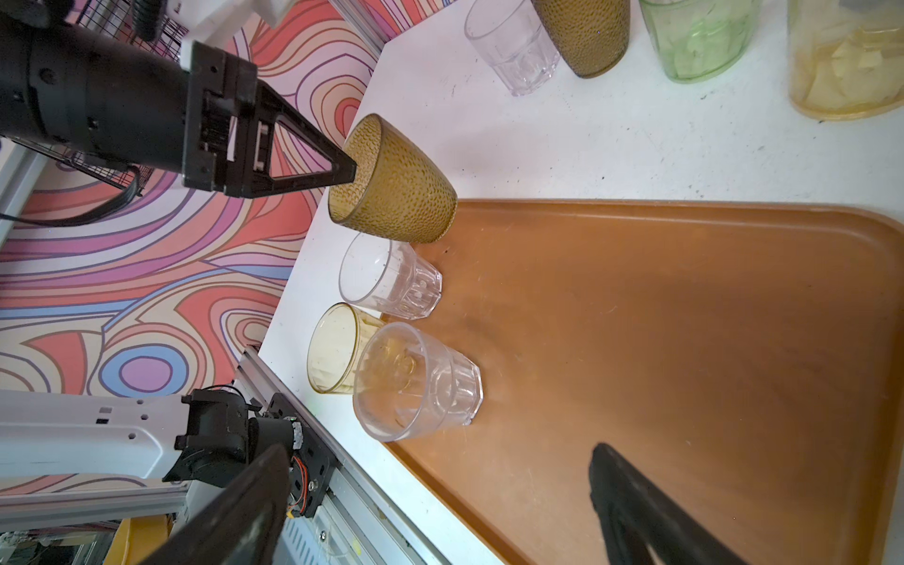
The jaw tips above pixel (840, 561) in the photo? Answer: yes
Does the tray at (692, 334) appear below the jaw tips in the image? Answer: no
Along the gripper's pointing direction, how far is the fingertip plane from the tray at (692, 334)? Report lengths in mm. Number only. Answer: 107
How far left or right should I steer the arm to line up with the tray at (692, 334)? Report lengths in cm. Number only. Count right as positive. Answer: 17
